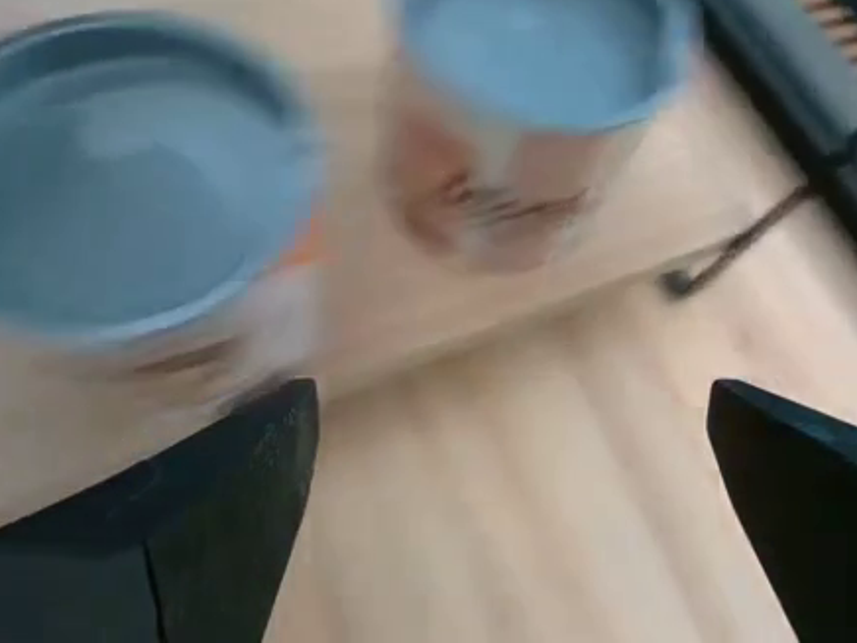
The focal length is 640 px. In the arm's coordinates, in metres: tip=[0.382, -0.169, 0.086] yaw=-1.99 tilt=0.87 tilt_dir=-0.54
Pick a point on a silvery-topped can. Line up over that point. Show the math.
Silvery-topped can: pixel (543, 20)
Spot straight below the gripper: (454, 502)
Offset right in the picture ~ 0.007 m
Offset up in the picture ~ 0.090 m
Picture right, in the arm's axes = (cos(yaw), sin(yaw)) = (cos(-1.99), sin(-1.99)) = (-0.407, -0.913)
Picture up, in the arm's axes = (-sin(yaw), cos(yaw)) = (0.913, -0.407)
Move = offset right * picture right + offset up * picture up = 0.007 * (-0.407, -0.913) + 0.090 * (0.913, -0.407) = (0.079, -0.043) m
New position = tip + move = (0.382, -0.169) + (0.079, -0.043) = (0.461, -0.212) m
Length of the move = sqrt(0.079**2 + (-0.043)**2) = 0.090 m
Lined up already (within 0.02 m)? 0.090 >= 0.02, so no
